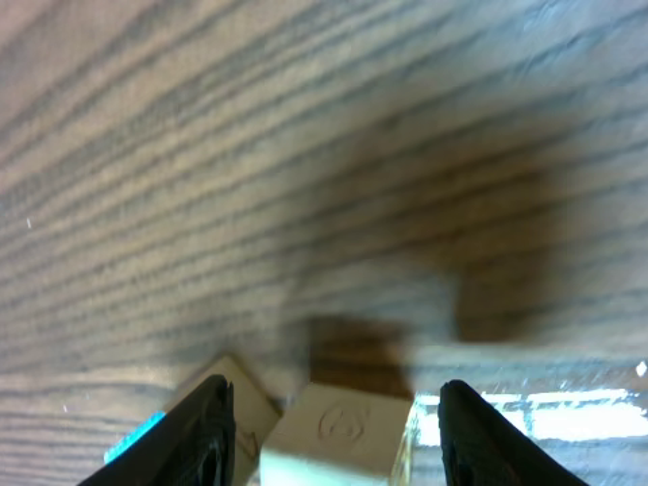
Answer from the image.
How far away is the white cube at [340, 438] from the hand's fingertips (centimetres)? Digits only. 1.5
